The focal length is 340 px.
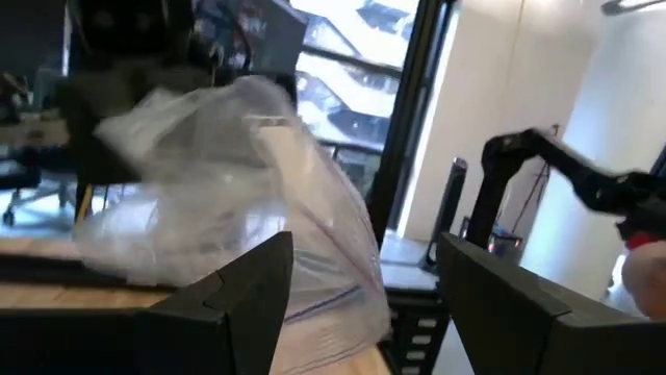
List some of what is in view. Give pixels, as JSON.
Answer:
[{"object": "empty-looking clear plastic bag", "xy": [230, 208]}]

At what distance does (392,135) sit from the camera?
2.143 ft

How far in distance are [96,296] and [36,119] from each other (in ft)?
1.72

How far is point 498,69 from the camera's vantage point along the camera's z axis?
297.4 centimetres

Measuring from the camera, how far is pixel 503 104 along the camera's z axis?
304.6 cm

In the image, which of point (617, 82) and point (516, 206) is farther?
point (516, 206)

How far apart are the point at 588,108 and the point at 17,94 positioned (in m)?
4.04

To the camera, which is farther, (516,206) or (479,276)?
(516,206)

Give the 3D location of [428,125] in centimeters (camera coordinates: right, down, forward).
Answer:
(85.3, -60.4, 312.0)

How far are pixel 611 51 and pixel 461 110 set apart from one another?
4.364 feet

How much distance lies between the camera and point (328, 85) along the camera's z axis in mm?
3141

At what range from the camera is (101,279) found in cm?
59.7

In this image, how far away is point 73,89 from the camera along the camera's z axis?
156mm

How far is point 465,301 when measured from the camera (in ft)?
0.28

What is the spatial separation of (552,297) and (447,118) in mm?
3245

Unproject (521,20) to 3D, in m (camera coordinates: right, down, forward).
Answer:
(1.607, -1.474, 2.888)

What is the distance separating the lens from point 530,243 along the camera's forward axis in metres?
3.31

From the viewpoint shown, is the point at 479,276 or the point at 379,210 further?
the point at 379,210
